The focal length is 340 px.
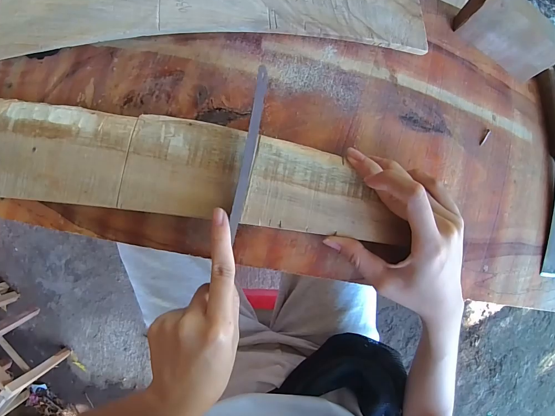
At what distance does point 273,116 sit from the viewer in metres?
0.29

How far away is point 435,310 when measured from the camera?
25.3cm

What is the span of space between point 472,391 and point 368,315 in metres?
1.14

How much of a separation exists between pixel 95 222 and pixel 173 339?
0.454ft

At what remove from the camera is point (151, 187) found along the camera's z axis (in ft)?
0.85

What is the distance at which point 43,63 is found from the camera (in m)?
0.28

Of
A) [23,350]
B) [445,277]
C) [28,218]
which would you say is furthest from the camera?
[23,350]

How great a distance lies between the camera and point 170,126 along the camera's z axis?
0.26 meters

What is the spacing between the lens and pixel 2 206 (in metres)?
0.27

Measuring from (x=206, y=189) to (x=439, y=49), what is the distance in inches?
11.53

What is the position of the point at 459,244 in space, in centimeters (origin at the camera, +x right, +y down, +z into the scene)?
(14.5, 2.5, 23.7)

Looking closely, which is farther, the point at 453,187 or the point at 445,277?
the point at 453,187

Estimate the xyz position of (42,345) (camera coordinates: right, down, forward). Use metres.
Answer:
(-0.946, 0.567, 1.061)

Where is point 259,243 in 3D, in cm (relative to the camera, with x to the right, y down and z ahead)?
(-1.5, 3.0, 28.6)

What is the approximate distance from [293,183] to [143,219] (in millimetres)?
133

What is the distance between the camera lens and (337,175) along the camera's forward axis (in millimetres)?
268

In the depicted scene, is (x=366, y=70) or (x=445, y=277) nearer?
(x=445, y=277)

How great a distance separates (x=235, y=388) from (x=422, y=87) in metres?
0.41

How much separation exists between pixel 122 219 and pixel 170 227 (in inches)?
1.79

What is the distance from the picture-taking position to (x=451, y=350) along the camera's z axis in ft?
0.95

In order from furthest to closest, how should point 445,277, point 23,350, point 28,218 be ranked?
point 23,350 → point 28,218 → point 445,277

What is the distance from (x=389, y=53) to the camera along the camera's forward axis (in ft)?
0.99
